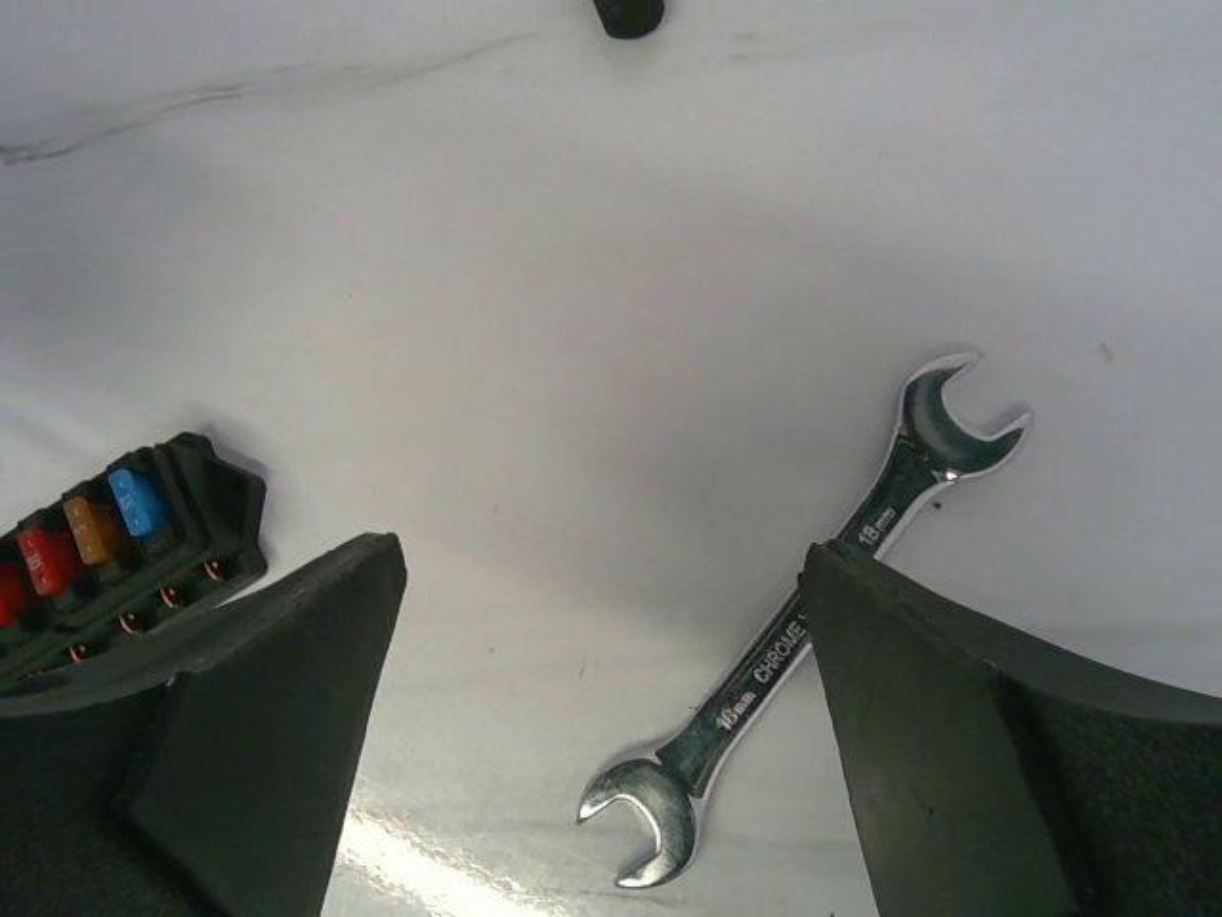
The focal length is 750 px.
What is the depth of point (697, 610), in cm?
21.1
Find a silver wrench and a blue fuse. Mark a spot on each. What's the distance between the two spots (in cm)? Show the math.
Silver wrench: pixel (936, 453), depth ≈ 20.8 cm
Blue fuse: pixel (142, 507), depth ≈ 20.3 cm
Difference across the image ≈ 21.9 cm
Depth difference = 20.8 - 20.3 = 0.5 cm
Straight-line distance = sqrt(difference across the image^2 + depth difference^2) = sqrt(21.9^2 + 0.5^2) = 21.9 cm
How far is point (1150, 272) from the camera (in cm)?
20.8
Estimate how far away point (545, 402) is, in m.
0.227
